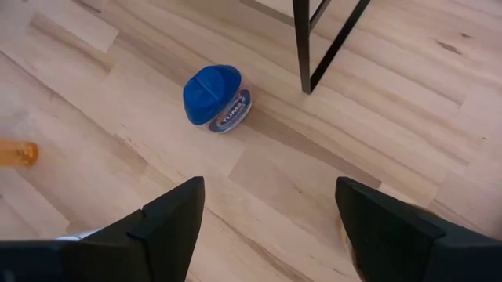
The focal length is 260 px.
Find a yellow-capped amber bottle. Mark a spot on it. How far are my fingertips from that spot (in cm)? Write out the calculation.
Where the fingertips would meet: pixel (273, 185), depth ~ 10.9 cm
Yellow-capped amber bottle: pixel (18, 151), depth ~ 37.1 cm
Forward = object depth - fingertip depth = 37.1 - 10.9 = 26.2 cm
Right of the fingertips ~ -35.0 cm
Down from the fingertips ~ -0.5 cm
Distance = sqrt(forward**2 + right**2 + down**2) = sqrt(26.2**2 + (-35.0)**2 + (-0.5)**2) = 43.7 cm
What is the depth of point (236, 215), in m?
0.31
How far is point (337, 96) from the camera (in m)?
0.30
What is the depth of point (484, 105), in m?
0.27
